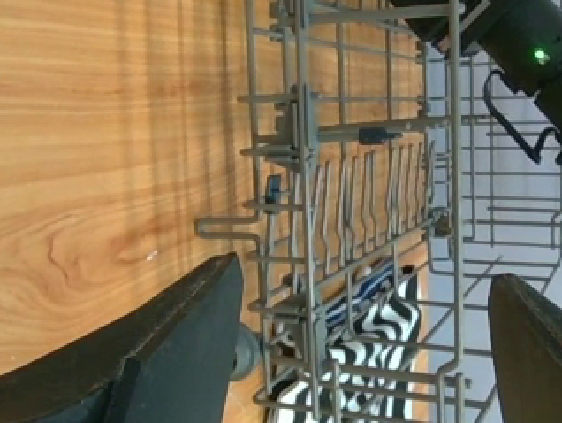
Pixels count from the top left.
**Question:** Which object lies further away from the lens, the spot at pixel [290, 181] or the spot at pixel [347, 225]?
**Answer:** Of the spot at pixel [290, 181] and the spot at pixel [347, 225], the more distant from the viewpoint is the spot at pixel [347, 225].

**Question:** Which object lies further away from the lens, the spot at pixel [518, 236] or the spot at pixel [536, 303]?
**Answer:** Of the spot at pixel [518, 236] and the spot at pixel [536, 303], the more distant from the viewpoint is the spot at pixel [518, 236].

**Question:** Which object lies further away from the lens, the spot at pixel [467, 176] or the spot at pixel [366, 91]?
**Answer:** Of the spot at pixel [467, 176] and the spot at pixel [366, 91], the more distant from the viewpoint is the spot at pixel [467, 176].

